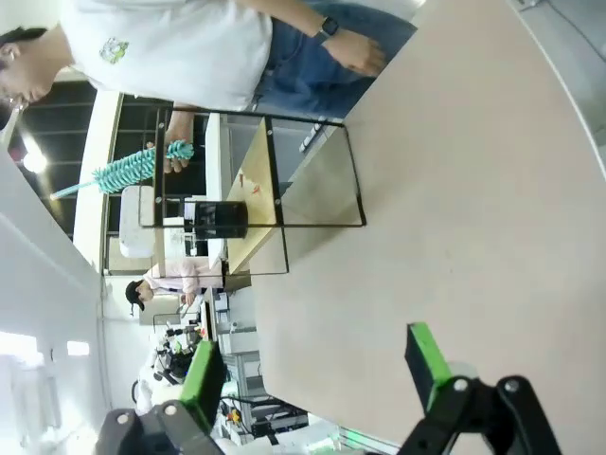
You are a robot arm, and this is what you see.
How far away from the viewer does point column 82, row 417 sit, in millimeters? Approximately 3193 millimeters
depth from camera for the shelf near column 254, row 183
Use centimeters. Approximately 60.6 centimeters
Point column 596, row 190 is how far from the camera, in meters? Approximately 0.218 meters
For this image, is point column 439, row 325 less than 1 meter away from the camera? Yes
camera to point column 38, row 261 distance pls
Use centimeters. Approximately 279.2 centimeters
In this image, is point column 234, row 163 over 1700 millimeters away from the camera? Yes
